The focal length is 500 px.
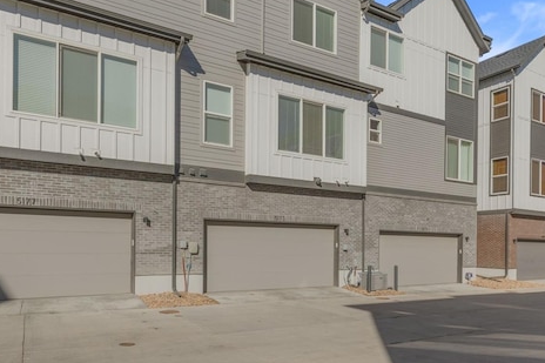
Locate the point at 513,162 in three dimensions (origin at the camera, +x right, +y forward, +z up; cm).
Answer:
(1156, 2405, 91)

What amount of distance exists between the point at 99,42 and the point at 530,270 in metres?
22.4

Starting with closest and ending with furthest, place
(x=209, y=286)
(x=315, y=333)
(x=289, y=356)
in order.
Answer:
(x=289, y=356), (x=315, y=333), (x=209, y=286)

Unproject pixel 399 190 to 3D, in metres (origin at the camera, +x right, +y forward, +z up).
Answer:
(4.97, 19.64, -0.36)

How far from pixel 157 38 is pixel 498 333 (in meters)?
10.9

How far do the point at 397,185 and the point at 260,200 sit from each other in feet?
21.6

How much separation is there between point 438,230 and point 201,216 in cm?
1106

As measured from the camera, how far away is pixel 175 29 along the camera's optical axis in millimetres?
14249

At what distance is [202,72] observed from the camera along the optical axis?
578 inches

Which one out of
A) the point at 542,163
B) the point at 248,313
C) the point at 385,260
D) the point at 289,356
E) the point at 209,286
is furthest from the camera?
the point at 542,163

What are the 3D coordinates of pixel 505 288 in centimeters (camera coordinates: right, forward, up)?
(979, 2128, -448)

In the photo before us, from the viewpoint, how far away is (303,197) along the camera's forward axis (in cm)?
1668

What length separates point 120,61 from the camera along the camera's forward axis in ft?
42.6

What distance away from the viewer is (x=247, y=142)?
15.4 metres

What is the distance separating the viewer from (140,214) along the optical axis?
523 inches

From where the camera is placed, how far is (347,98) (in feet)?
58.6

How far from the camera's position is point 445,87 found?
21728 mm

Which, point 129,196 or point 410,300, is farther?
point 410,300

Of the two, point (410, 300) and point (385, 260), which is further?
point (385, 260)

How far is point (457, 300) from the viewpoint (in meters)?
16.6

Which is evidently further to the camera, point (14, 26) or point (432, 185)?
point (432, 185)

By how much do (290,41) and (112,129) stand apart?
705 cm

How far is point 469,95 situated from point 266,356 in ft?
60.7
